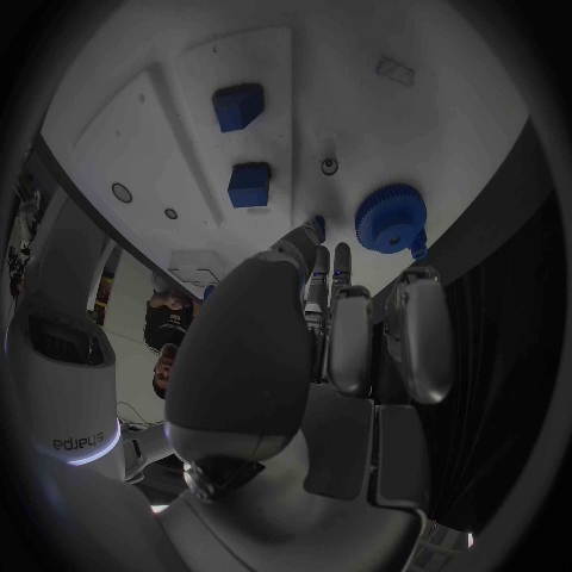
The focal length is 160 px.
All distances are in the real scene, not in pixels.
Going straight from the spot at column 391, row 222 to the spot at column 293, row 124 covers 8 cm.
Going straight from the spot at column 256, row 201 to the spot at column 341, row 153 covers 6 cm.
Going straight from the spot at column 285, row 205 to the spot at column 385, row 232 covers 8 cm.
